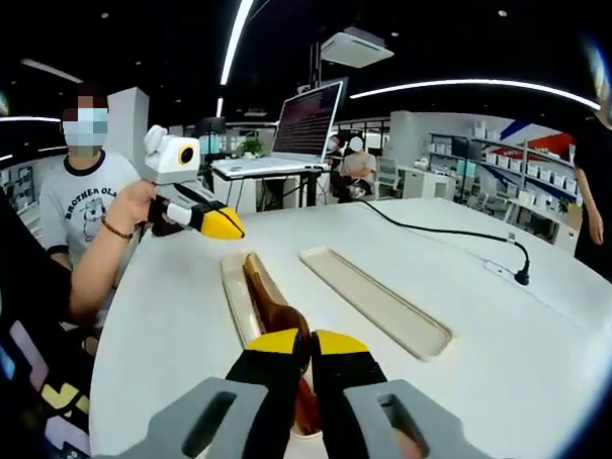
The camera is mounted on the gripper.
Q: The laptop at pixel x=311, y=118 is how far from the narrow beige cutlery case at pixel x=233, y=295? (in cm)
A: 54.4 cm
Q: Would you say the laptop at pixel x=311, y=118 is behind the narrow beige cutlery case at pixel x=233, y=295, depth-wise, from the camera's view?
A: Yes
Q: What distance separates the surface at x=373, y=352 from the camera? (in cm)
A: 16.1 cm
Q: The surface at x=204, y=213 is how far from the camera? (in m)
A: 0.225 m
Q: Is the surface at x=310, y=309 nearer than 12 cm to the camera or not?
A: No
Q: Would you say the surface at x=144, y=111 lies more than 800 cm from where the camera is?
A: No
